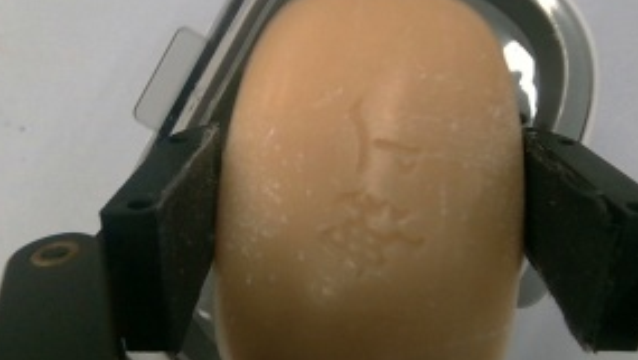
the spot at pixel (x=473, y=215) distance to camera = 80 mm
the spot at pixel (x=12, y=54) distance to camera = 167 mm
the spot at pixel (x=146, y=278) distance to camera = 74 mm
